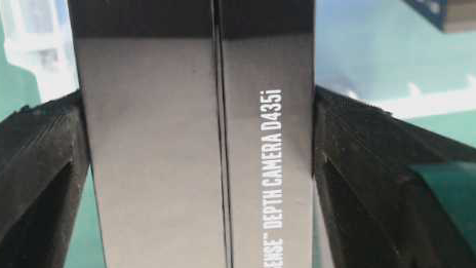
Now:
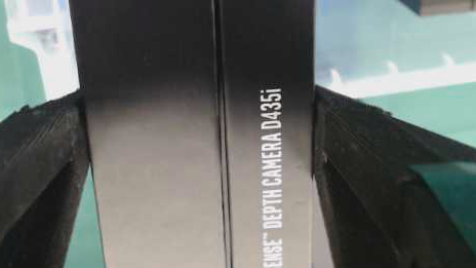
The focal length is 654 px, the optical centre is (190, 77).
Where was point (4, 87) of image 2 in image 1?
[7, 98]
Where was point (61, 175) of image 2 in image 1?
on the gripper
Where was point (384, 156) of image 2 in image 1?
on the gripper
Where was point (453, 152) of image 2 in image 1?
on the gripper
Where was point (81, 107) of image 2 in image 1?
on the gripper
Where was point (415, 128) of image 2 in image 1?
on the gripper
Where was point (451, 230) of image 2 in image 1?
on the gripper
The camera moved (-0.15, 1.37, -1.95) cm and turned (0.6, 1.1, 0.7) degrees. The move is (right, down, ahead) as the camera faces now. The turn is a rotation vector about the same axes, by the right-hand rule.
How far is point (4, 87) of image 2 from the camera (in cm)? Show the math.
Match in image 1: (7, 98)
Lens distortion: small
Without the rotation = (7, 98) rotated by (-0.6, -1.1, -0.7) degrees = (-6, 107)
Shift in y = 107 − 87 = 20 px
Pixels from centre = 107 − 77 = 30 px
Depth = (focal length × move down − pixels from centre × move ahead) / shift = (654 × 1.37 − 30 × (-1.95)) / 20 = (895.98 − (-58.5)) / 20 = 954.48 / 20 = 47.7 cm
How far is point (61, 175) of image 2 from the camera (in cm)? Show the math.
Match in image 1: it moves with the camera, so can't triangulate
Depth by eye ≈ 14.2 cm
